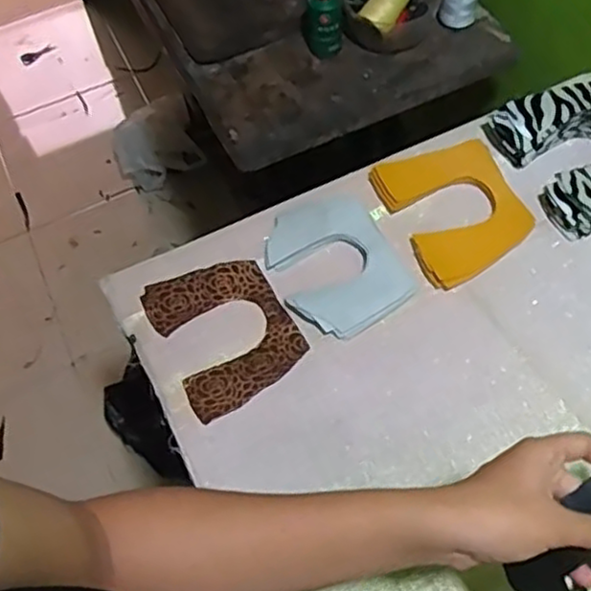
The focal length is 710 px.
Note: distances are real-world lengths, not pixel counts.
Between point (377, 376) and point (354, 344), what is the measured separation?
40 millimetres

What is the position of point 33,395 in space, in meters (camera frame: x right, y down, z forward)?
(-0.588, 0.224, 1.589)

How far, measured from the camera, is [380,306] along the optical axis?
0.696 m

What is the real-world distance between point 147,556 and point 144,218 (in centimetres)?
143.9

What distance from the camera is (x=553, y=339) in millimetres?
669

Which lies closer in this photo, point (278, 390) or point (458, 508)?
point (458, 508)

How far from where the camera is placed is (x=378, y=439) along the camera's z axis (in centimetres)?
64.0

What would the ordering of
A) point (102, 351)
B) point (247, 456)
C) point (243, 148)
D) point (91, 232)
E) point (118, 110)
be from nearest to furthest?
point (247, 456) → point (243, 148) → point (102, 351) → point (91, 232) → point (118, 110)

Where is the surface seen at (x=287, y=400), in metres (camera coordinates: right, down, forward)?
(-0.007, 0.098, 0.656)

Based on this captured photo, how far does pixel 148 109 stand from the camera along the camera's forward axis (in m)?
1.712

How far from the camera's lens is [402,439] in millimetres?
640

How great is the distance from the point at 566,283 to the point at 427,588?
0.328 meters

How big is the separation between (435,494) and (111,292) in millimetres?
428

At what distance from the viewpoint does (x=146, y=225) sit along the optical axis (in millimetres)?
1756

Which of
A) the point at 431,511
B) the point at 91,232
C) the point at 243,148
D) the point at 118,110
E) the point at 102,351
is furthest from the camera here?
the point at 118,110

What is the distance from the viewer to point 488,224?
73.5 centimetres

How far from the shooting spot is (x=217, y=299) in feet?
2.348

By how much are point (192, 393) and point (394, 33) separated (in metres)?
0.517

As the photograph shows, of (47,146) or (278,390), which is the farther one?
(47,146)

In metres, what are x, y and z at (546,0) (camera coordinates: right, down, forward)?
(0.306, -0.360, 0.859)

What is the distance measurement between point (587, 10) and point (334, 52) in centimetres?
30.4

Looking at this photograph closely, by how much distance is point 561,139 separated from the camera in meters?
0.781

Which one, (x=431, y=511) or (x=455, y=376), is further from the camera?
(x=455, y=376)
